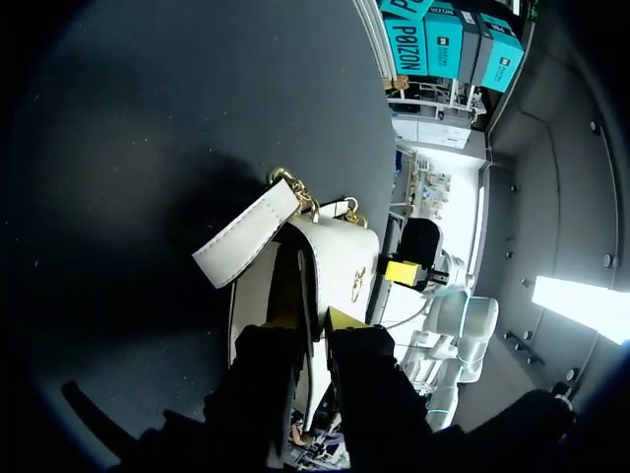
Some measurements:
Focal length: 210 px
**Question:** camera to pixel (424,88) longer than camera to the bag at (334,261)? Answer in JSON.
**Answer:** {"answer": true}

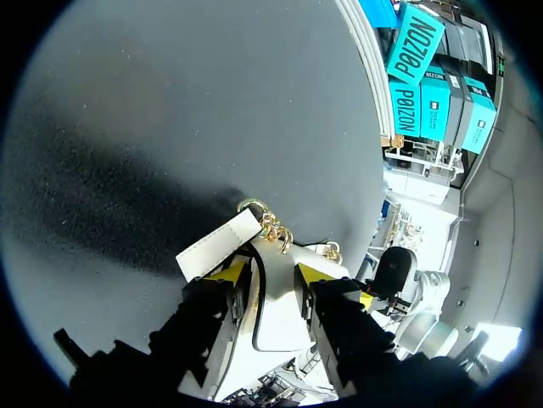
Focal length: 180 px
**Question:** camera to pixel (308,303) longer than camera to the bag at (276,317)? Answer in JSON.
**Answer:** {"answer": false}

